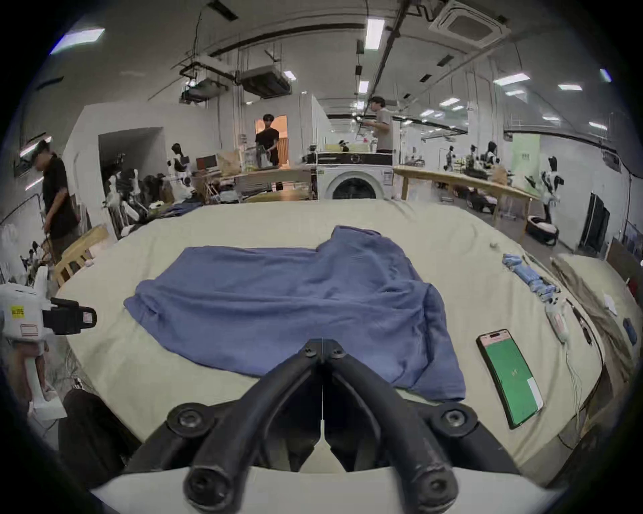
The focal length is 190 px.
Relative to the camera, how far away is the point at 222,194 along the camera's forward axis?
3646 mm

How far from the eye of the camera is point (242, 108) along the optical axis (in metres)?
4.697

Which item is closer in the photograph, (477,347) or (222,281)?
(477,347)

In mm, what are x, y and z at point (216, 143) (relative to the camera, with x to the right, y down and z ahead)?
(-3369, -3676, 4809)

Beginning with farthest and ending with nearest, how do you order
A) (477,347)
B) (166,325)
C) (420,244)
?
(420,244) > (166,325) > (477,347)

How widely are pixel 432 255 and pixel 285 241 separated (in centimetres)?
40.6

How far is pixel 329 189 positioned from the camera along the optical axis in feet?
4.654

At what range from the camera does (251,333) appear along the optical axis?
25.8 centimetres

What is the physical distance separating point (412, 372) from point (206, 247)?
546mm

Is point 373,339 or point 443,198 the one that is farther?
point 443,198

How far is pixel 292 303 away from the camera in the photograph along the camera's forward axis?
0.990 feet

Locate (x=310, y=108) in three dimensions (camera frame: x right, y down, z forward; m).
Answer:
(-0.361, -4.756, 4.864)

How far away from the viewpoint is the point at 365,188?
140.4 centimetres

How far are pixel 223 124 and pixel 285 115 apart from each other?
2.016 metres

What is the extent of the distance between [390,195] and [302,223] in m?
1.001

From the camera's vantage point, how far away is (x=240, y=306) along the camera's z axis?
0.299 m

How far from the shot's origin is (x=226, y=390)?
0.179m

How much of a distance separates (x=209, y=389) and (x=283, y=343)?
12.3 centimetres

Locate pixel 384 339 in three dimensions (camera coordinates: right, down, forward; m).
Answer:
(0.088, 0.115, 0.241)

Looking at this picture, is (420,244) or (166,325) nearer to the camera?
(166,325)

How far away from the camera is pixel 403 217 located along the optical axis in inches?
27.96

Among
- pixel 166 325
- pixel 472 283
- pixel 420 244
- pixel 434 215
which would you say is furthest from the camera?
pixel 434 215

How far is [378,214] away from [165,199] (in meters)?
5.037
